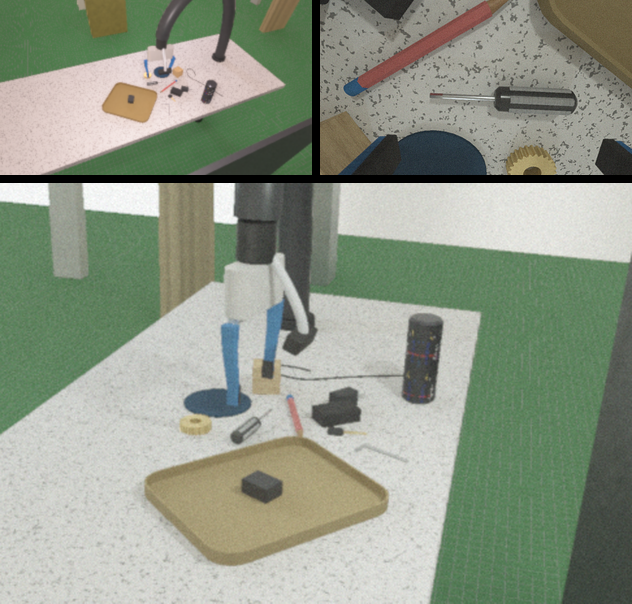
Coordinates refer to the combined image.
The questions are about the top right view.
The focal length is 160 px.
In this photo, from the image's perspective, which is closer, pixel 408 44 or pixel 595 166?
pixel 408 44

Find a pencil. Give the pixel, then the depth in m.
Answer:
(424, 46), 0.112 m

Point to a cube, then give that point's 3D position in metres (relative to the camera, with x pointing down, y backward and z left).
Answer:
(340, 143), at (0.044, -0.124, 0.105)

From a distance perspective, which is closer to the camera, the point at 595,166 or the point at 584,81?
the point at 584,81

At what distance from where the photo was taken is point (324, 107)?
0.138 m

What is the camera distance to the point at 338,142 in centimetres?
12.3

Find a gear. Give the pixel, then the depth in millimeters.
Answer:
[529,160], 144 millimeters

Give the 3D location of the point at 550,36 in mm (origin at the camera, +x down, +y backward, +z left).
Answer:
(-38, -120, -55)

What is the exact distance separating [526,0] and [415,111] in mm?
124

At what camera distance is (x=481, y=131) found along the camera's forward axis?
14.8 cm

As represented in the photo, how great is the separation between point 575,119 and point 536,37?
83 millimetres

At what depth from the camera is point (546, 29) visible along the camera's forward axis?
4.66 inches

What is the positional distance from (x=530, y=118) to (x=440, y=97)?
0.267 ft

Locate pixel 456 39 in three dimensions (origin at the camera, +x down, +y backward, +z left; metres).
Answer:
(-0.036, -0.120, 0.014)

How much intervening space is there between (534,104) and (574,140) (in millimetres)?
73

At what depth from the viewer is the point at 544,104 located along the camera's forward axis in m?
0.116

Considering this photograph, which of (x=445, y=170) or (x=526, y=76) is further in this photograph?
(x=445, y=170)

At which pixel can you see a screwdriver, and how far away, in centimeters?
(524,99), 11.5 centimeters

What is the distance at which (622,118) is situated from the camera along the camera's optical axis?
144mm

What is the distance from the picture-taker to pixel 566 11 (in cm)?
11.2

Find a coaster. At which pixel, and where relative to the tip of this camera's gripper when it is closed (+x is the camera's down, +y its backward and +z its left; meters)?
(439, 155), offset (0.031, -0.066, 0.046)

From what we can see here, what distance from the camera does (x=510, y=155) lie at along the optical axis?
0.154 metres
